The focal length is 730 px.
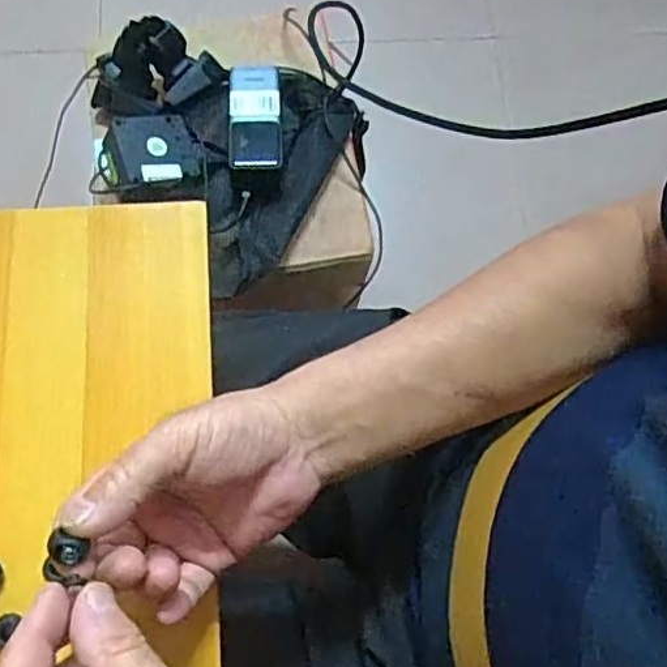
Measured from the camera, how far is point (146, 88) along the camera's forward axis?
0.777 meters

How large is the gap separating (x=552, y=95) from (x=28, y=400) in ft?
3.878

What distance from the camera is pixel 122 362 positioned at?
444mm

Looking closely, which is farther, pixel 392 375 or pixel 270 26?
pixel 270 26

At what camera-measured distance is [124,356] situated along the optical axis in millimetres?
444

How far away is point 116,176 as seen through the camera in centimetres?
71.6

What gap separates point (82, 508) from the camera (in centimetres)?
31.1

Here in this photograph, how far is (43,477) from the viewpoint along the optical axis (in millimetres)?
419

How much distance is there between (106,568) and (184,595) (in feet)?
0.161

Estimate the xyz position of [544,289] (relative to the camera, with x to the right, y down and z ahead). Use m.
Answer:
(0.113, -0.025, 0.405)

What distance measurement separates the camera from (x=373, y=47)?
1.205 metres

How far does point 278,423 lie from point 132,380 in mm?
128

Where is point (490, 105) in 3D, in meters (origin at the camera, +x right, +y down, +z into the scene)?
(0.284, -0.420, 1.346)

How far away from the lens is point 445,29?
3.910ft

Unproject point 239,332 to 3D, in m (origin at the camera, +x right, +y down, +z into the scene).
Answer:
(-0.077, -0.001, 0.584)

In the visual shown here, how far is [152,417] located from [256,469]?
111 millimetres

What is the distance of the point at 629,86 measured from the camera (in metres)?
1.368

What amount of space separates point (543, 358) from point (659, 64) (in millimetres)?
1179

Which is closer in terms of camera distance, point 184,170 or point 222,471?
point 222,471

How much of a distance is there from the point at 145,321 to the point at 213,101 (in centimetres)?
41.0

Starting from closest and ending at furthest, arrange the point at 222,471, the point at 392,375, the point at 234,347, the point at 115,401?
the point at 222,471
the point at 392,375
the point at 115,401
the point at 234,347

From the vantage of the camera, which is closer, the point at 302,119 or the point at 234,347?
the point at 234,347

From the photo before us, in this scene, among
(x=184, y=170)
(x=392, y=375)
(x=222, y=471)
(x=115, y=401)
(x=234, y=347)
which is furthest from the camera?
(x=184, y=170)
